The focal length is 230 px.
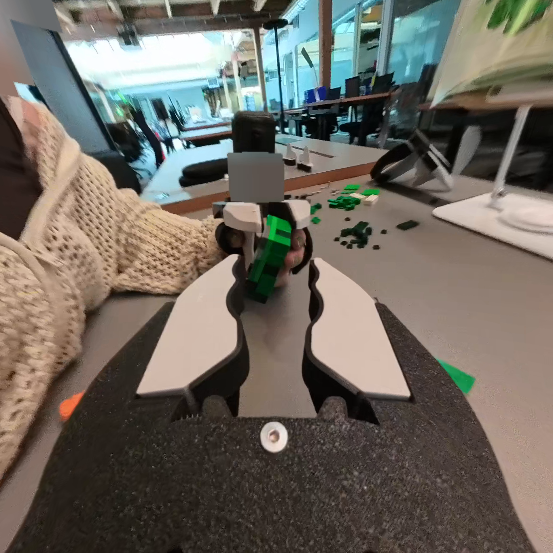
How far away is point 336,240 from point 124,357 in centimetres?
34.0

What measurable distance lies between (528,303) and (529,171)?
336.9 centimetres

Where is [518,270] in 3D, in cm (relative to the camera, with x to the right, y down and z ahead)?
(27.4, -0.6, 26.3)

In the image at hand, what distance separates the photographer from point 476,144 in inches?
77.11

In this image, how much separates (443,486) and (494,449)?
0.506 ft

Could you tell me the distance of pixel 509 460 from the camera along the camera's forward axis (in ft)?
0.443

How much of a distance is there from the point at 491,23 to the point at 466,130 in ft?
7.325

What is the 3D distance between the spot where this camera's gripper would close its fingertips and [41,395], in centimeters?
20.2

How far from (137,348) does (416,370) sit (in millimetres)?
85

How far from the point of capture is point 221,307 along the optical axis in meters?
0.089

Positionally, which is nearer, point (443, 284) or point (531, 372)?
point (531, 372)

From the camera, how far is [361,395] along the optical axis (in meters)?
0.062

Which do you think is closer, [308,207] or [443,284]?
[308,207]

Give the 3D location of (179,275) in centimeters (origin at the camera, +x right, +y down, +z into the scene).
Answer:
(-12.7, -0.1, 30.2)

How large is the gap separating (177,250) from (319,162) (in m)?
0.581

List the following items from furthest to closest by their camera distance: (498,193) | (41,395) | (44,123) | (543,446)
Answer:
(498,193)
(44,123)
(41,395)
(543,446)

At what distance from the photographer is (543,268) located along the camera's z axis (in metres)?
0.262

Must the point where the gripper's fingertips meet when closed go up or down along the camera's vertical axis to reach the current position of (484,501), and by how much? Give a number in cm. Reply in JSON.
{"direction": "down", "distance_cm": 5.2}

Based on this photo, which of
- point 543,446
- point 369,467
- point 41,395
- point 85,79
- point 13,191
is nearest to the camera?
point 369,467

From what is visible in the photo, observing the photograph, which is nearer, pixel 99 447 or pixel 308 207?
pixel 99 447

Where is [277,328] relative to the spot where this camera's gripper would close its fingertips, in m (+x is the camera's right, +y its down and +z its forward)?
(0.001, 0.063, 0.095)

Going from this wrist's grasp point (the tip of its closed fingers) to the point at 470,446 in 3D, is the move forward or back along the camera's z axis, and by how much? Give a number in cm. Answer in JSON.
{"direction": "back", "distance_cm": 9.2}

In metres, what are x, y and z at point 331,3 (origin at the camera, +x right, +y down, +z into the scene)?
(0.908, -4.535, 3.860)

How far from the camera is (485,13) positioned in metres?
0.289

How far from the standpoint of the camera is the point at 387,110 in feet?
9.273

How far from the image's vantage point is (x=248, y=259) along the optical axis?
199mm

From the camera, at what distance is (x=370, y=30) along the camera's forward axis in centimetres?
482.0
